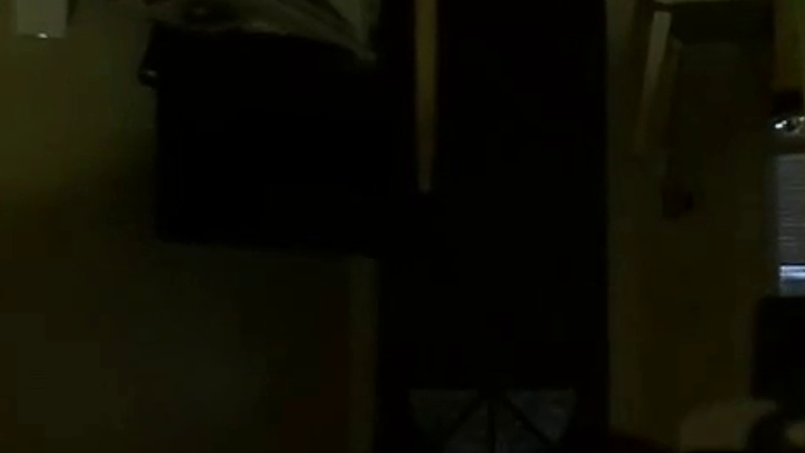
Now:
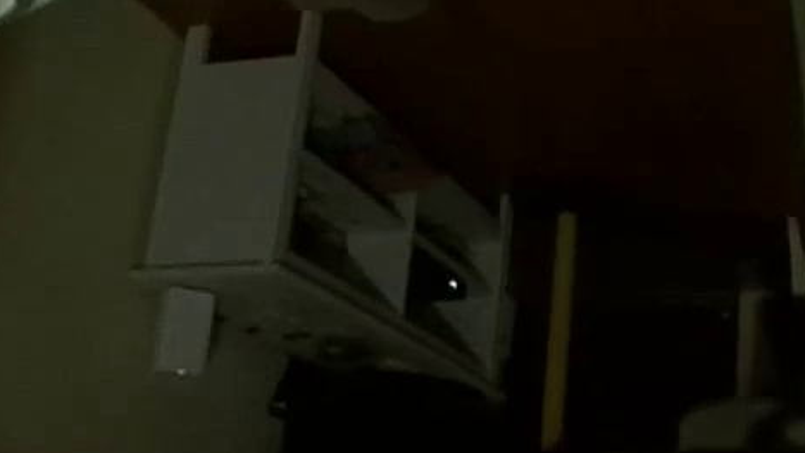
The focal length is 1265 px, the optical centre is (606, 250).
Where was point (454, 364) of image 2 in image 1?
[322, 24]
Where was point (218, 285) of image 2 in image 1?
out of view
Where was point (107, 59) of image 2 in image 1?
out of view
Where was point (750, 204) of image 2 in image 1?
out of view
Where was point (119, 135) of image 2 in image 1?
out of view
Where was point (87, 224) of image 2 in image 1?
out of view
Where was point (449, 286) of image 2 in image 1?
out of view
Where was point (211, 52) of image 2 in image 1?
out of view
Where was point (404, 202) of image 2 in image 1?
out of view
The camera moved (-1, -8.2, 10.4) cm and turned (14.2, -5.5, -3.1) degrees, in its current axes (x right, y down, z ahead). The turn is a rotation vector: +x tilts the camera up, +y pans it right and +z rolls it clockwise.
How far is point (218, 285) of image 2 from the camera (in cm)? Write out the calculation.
Match in image 1: out of view, so can't triangulate
Depth by eye ≈ 262.3 cm
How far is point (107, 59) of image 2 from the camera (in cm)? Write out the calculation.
Match in image 1: out of view, so can't triangulate
Depth by eye ≈ 256.5 cm
